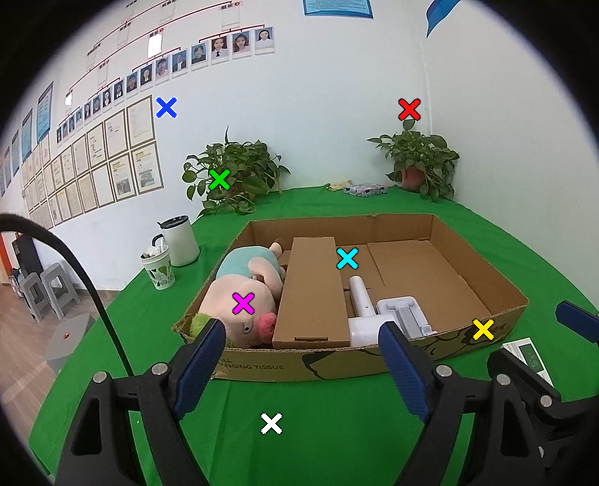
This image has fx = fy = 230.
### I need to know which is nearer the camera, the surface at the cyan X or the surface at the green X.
the surface at the cyan X

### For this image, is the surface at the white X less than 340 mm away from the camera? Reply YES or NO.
YES

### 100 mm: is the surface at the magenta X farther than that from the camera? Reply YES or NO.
YES

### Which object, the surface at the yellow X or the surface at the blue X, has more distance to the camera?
the surface at the blue X

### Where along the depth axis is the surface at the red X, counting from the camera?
about 1087 mm

